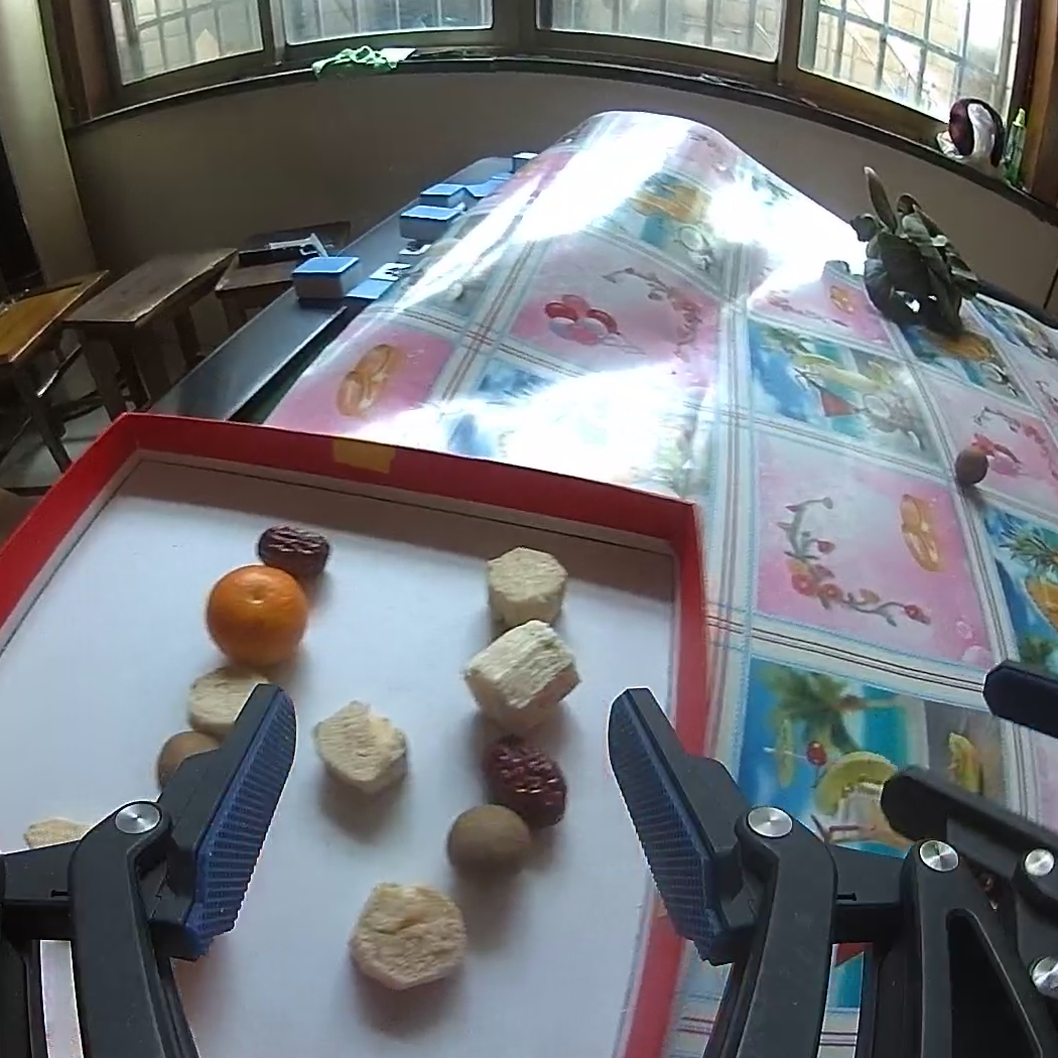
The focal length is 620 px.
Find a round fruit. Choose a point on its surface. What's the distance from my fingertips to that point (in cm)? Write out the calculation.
Where the fingertips would meet: at (448, 713), depth ≈ 13.1 cm
Round fruit: at (258, 605), depth ≈ 18.5 cm
Ahead = object depth - fingertip depth = 18.5 - 13.1 = 5.4 cm
Right of the fingertips ≈ -5.9 cm
Down from the fingertips ≈ -1.8 cm
Total distance = sqrt(ahead^2 + right^2 + down^2) = sqrt(5.4^2 + (-5.9)^2 + (-1.8)^2) = 8.2 cm
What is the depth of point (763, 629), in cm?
21.9
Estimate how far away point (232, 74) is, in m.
1.243
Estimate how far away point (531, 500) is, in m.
0.241
